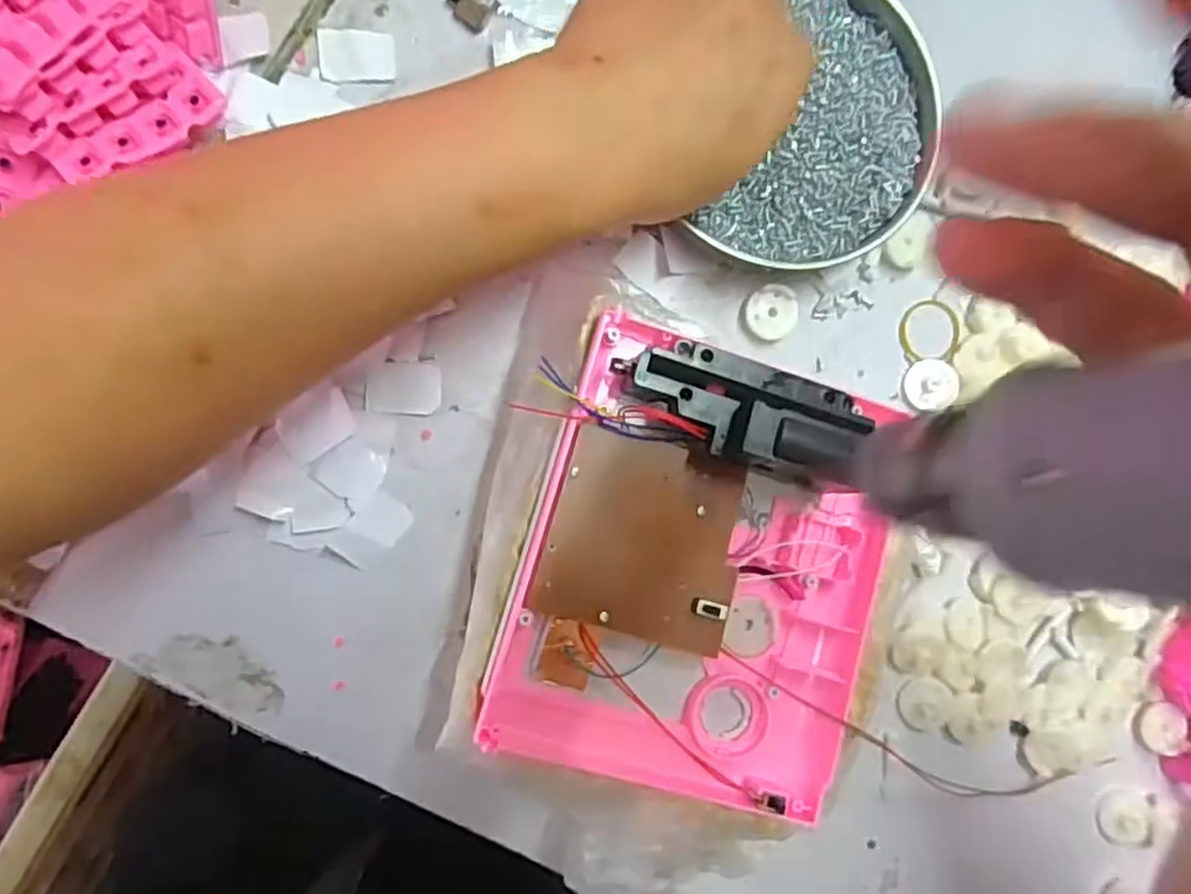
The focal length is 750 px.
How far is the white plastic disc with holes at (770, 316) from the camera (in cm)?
32.8
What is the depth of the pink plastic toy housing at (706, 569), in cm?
28.0
